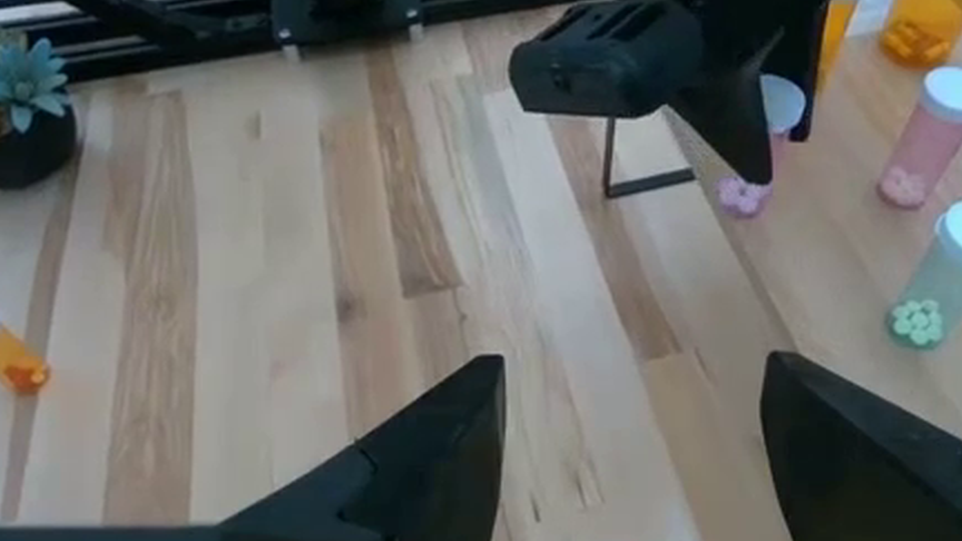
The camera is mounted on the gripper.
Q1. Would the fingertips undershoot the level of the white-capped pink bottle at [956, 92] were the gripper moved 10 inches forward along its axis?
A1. no

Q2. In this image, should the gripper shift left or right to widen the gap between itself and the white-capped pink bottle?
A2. left

